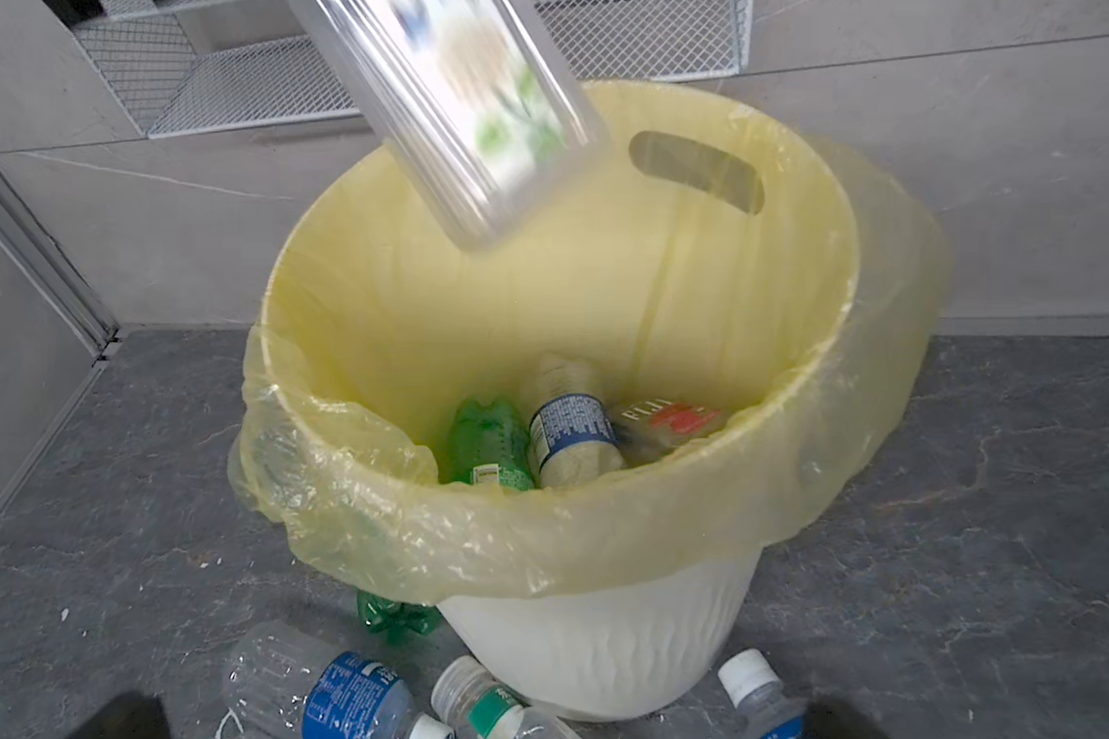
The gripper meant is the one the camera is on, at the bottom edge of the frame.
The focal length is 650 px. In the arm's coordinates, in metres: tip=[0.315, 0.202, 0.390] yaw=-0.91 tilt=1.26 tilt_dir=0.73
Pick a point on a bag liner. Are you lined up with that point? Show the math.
Bag liner: pixel (396, 514)
Where the gripper would land if lowered straight down: below the picture
Offset right in the picture ~ -0.044 m
Offset up in the picture ~ 0.087 m
Picture right, in the arm's axes = (cos(yaw), sin(yaw)) = (cos(-0.91), sin(-0.91)) = (0.614, -0.790)
Picture up, in the arm's axes = (-sin(yaw), cos(yaw)) = (0.790, 0.614)
Move = offset right * picture right + offset up * picture up = -0.044 * (0.614, -0.790) + 0.087 * (0.790, 0.614) = (0.042, 0.088) m
Goal = tip + move = (0.315, 0.202) + (0.042, 0.088) = (0.357, 0.290) m
Length of the move = sqrt(0.042**2 + 0.088**2) = 0.098 m
Lined up (within 0.02 m)? 0.098 >= 0.02, so no
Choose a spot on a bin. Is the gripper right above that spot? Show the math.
Bin: pixel (597, 635)
Where the gripper would land if lowered straight down: below the picture
Offset right in the picture ~ 0.016 m
Offset up in the picture ~ 0.097 m
Picture right, in the arm's axes = (cos(yaw), sin(yaw)) = (cos(-0.91), sin(-0.91)) = (0.614, -0.790)
Picture up, in the arm's axes = (-sin(yaw), cos(yaw)) = (0.790, 0.614)
Move = offset right * picture right + offset up * picture up = 0.016 * (0.614, -0.790) + 0.097 * (0.790, 0.614) = (0.086, 0.047) m
Goal = tip + move = (0.315, 0.202) + (0.086, 0.047) = (0.401, 0.249) m
Length of the move = sqrt(0.086**2 + 0.047**2) = 0.098 m
Lined up (within 0.02 m)? 0.098 >= 0.02, so no
